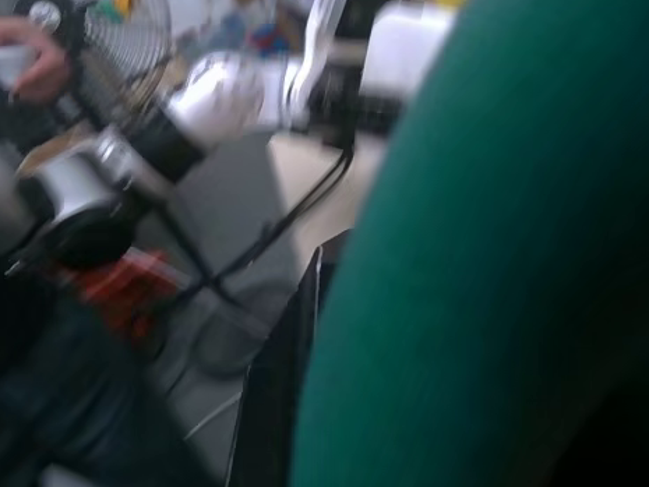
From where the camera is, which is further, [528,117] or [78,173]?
[78,173]

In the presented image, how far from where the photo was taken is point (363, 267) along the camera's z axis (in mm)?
64

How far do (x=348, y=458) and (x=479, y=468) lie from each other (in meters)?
0.014

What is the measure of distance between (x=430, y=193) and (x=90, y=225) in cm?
38.0

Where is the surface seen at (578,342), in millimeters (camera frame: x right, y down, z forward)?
(27, 11, 58)

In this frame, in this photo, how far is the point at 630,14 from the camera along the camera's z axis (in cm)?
5.0

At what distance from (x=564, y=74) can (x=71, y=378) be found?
77.3 centimetres

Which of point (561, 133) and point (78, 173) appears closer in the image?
point (561, 133)

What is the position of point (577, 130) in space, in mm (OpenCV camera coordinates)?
(25, -11, 53)

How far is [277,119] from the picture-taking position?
0.446m

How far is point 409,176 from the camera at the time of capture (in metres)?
0.061

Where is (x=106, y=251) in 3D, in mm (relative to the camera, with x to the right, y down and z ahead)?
(-160, 6, 411)

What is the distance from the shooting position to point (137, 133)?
433mm

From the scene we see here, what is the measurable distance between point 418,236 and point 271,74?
0.403m

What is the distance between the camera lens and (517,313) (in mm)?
56

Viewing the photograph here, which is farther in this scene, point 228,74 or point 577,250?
point 228,74

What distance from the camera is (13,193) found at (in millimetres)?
370

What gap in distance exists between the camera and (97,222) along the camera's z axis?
0.398 metres

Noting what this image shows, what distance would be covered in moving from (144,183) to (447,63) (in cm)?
40.2

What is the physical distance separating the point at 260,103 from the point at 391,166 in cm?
39.3

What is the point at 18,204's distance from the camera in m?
0.373
